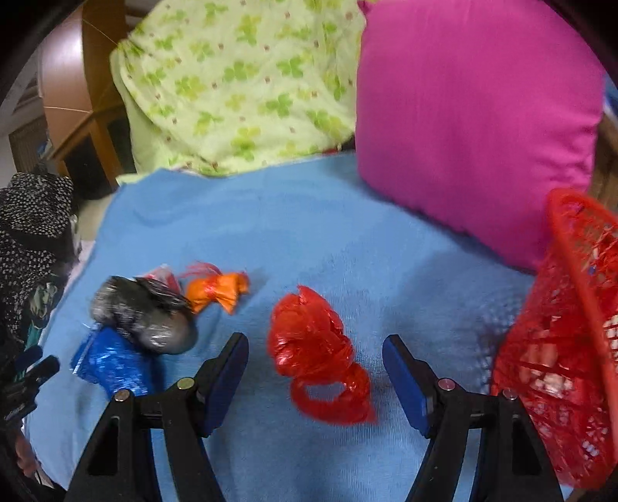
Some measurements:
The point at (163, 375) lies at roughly 18.9 cm from the camera.
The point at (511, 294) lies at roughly 20.0 cm from the camera.
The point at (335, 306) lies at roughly 22.7 cm from the camera.
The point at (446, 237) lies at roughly 27.5 cm from the camera.
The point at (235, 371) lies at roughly 9.8 cm from the camera.
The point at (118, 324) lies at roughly 17.6 cm from the camera.
